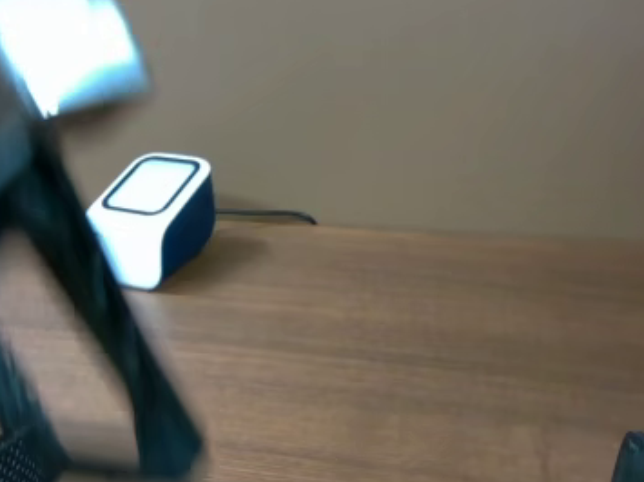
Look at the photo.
Q: Which of pixel (209, 337) and pixel (403, 163) is the camera farther from? Answer in a sentence.
A: The farther one is pixel (403, 163).
Q: When you look at this picture and think about how far things are from the camera, which would you say is nearer, pixel (323, 328) or pixel (396, 120)? Answer in a sentence.
A: Pixel (323, 328) is closest.
Q: depth from camera for pixel (429, 281)
Measure in centimeters. Tell me briefly.
A: Around 53.0 cm.
